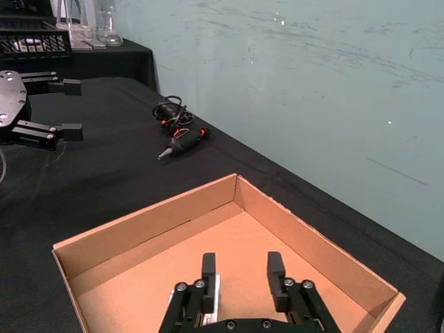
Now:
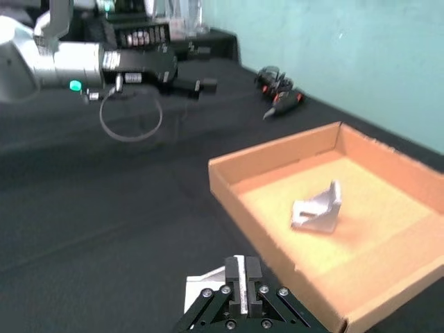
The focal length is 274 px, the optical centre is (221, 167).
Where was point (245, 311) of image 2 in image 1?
out of view
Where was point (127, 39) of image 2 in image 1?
[12, 44]
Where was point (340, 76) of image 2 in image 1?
[252, 103]
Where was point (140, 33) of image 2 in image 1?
[30, 40]
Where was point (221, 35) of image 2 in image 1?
[135, 49]
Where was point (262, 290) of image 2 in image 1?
out of view
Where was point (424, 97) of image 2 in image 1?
[326, 129]
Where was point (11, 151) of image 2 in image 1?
out of view
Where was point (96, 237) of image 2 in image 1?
out of view
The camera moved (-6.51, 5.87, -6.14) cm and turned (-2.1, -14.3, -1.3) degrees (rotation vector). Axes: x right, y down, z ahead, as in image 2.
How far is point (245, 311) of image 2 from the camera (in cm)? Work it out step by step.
In image 1: out of view, so can't triangulate
Depth: about 12.8 cm
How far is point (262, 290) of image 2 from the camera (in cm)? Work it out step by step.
In image 1: out of view, so can't triangulate
Depth: about 13.3 cm
